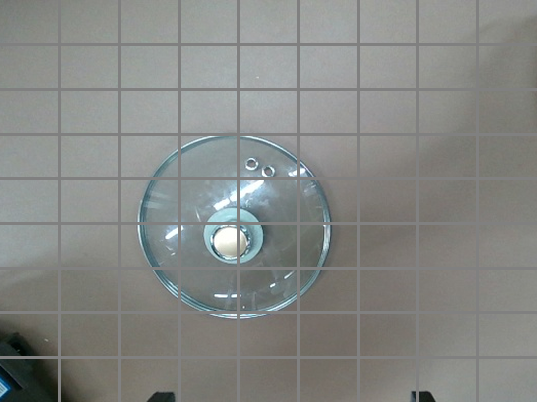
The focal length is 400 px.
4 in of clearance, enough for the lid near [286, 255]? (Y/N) N
